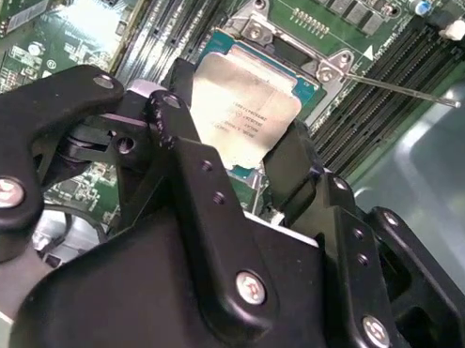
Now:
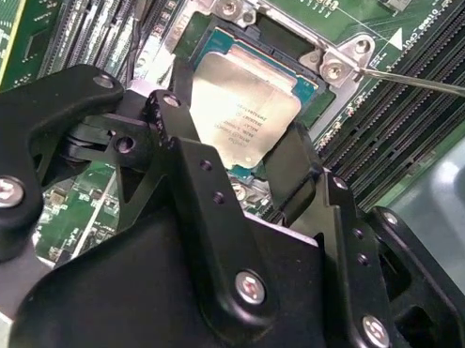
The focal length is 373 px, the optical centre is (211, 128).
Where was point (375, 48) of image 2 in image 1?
[354, 59]
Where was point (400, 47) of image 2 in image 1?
[371, 58]
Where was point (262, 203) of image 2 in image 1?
hidden
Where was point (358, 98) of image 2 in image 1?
[342, 93]
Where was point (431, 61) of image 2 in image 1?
[392, 67]
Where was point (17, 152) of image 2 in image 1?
on the gripper
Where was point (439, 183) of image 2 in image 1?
[399, 153]
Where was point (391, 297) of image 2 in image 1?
on the gripper
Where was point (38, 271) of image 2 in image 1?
on the gripper
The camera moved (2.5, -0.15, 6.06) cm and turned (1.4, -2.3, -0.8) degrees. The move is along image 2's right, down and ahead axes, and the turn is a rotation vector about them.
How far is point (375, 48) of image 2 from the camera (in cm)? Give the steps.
In image 1: (354, 59)
Lens distortion: small
Without the rotation = (354, 59) rotated by (-1.4, 2.3, 0.8) degrees = (372, 69)
Disparity in y = 69 − 48 = 21 px
Pixels from centre = 69 − 128 = -59 px
Depth = (focal length × move down − pixels from centre × move ahead) / disparity = (373 × (-0.15) − (-59) × 6.06) / 21 = (-55.95 − (-357.54)) / 21 = 301.59 / 21 = 14.4 cm
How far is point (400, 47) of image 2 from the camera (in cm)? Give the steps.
In image 1: (371, 58)
Lens distortion: small
Without the rotation = (371, 58) rotated by (-1.4, 2.3, 0.8) degrees = (389, 69)
Disparity in y = 69 − 47 = 22 px
Pixels from centre = 69 − 128 = -59 px
Depth = (focal length × move down − pixels from centre × move ahead) / disparity = (373 × (-0.15) − (-59) × 6.06) / 22 = (-55.95 − (-357.54)) / 22 = 301.59 / 22 = 13.7 cm
